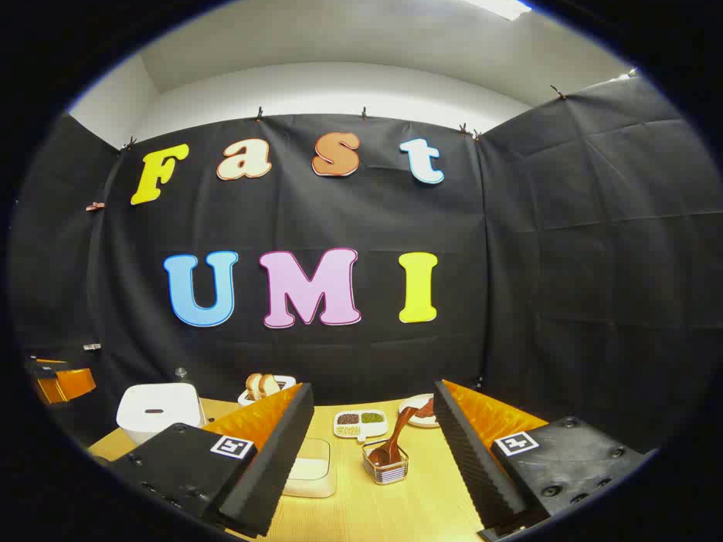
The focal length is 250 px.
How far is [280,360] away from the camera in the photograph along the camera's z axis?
2.770 ft

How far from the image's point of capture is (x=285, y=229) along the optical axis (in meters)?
0.891

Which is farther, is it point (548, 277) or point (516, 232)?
point (516, 232)

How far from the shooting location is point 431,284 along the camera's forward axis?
98.2cm

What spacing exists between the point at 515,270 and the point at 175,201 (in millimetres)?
1456

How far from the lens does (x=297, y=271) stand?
2.896 ft

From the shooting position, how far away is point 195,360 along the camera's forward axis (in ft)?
2.492

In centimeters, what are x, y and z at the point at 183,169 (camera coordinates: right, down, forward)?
(-76.4, -49.2, 75.6)

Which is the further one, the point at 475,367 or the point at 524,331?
the point at 475,367

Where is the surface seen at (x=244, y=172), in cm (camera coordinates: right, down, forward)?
(-48.4, -45.9, 85.9)

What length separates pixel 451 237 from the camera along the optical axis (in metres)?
1.026

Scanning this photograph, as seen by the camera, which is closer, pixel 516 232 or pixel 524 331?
pixel 524 331

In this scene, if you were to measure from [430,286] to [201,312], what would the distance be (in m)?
0.923

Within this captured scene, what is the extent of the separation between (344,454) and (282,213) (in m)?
0.928

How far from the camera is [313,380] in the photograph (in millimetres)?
857

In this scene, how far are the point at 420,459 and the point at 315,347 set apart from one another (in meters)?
0.584

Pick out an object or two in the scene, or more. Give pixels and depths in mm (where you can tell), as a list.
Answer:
- rice cooker (158, 408)
- cream container (310, 474)
- toaster (287, 382)
- divided dish (359, 422): 620 mm
- small clear square chopstick holder (388, 471)

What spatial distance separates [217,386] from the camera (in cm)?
77.1
